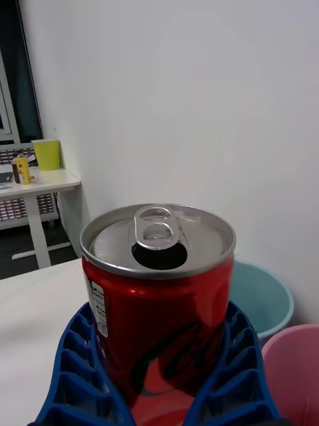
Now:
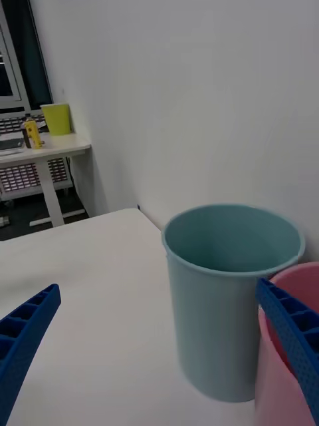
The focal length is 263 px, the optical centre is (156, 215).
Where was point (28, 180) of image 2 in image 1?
[14, 212]
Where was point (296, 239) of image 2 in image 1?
[284, 298]
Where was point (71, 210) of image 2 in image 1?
[56, 242]
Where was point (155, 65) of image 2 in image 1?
[147, 120]
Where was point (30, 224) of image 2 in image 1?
[13, 257]
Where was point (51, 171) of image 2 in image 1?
[38, 203]
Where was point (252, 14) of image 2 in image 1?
[237, 95]
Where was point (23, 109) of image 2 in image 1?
[13, 142]
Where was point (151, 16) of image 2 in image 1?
[145, 79]
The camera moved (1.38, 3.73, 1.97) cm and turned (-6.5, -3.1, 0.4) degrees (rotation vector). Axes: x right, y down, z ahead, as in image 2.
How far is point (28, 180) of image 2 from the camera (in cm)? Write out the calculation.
Same point in image 1: (14, 212)
Lens distortion: small
Corrected for the turn = (14, 212) rotated by (6.5, 3.1, -0.4) degrees = (31, 183)
Shift in x = 31 - 28 = 3 px, too small to triangulate
Estimated depth: about 329.9 cm
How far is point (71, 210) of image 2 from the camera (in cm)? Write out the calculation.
Same point in image 1: (56, 242)
Lens distortion: small
Corrected for the turn = (56, 242) rotated by (6.5, 3.1, -0.4) degrees = (73, 212)
Shift in x = 73 - 71 = 2 px, too small to triangulate
Estimated depth: about 292.2 cm
